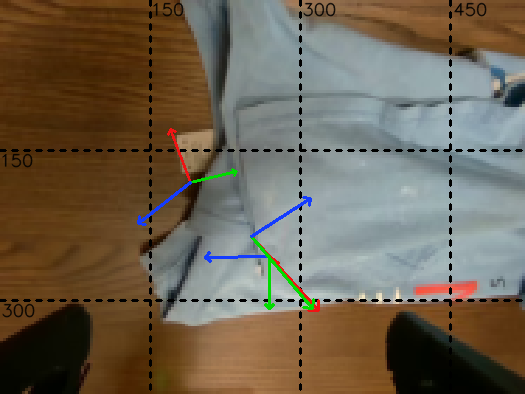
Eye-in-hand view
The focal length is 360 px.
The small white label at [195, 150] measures 0.9 inches across.
